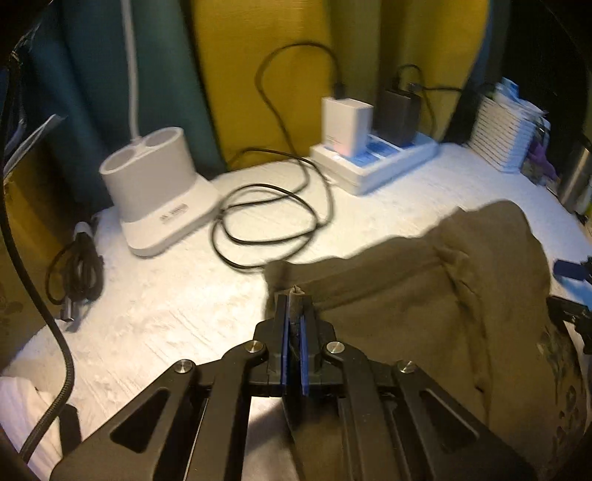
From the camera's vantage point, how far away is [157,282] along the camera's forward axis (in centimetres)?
15.3

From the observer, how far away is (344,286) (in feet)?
0.439

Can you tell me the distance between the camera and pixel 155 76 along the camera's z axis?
13.0cm

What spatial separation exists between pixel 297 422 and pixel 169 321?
0.341 feet

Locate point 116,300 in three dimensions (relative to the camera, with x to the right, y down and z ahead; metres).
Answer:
(-0.145, 0.046, 0.139)

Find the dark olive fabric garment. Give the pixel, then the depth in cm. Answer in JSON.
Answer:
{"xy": [425, 296], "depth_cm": 12.8}

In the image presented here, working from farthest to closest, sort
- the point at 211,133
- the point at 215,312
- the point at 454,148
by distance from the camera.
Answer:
1. the point at 454,148
2. the point at 211,133
3. the point at 215,312

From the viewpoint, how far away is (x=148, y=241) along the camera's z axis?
0.167 meters

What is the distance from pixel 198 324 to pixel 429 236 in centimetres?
18.0

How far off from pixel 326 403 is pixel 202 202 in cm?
18.8

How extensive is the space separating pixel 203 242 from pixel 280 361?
133 mm

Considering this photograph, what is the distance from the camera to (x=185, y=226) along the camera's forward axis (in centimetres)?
18.0

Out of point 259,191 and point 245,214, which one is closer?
point 245,214

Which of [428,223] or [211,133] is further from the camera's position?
[211,133]

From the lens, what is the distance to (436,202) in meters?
0.209

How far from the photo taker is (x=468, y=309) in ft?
0.377

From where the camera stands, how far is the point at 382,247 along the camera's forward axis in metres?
0.148

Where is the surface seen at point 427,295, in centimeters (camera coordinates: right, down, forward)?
(8.7, 3.3, 12.8)
